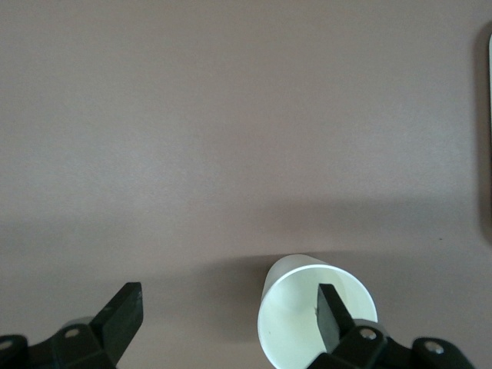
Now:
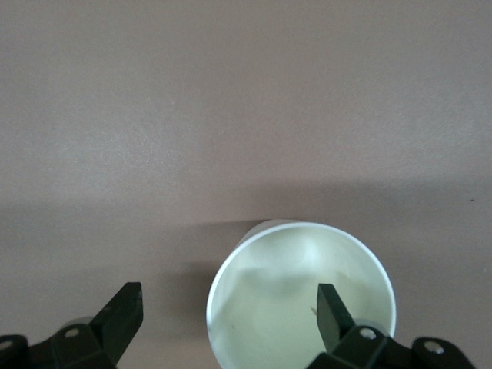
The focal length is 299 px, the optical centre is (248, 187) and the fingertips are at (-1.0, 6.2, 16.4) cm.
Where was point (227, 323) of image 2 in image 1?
[266, 331]
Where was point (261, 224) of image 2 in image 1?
[281, 261]
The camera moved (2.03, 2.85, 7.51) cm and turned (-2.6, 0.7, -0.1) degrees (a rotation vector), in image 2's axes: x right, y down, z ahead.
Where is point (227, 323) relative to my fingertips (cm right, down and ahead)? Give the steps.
In image 1: (266, 331)
Lens distortion: small
With the camera's turn undone = (266, 331) rotated by (2.6, -0.7, 0.1) degrees = (262, 315)
Shift in x = 262 - 227 = 35 px
Pixels from centre = 262 - 248 = 14 px
Depth = (focal length × move right - pixels from centre × move ahead) / shift = (299 × 2.03 - 14 × 7.51) / 35 = (606.97 - 105.14) / 35 = 501.83 / 35 = 14.3 cm
Right of the camera = (x - centre x) × depth / focal length = (227 - 248) × 14.3 / 299 = -1.0 cm
Down from the camera = (y - centre y) × depth / focal length = (323 - 187) × 14.3 / 299 = 6.5 cm
Offset = (right, down, depth) - fingertips = (-1.0, 6.5, 14.3) - (-1.0, 6.2, 16.4) = (0.0, 0.3, -2.1) cm
Between the fingers? yes
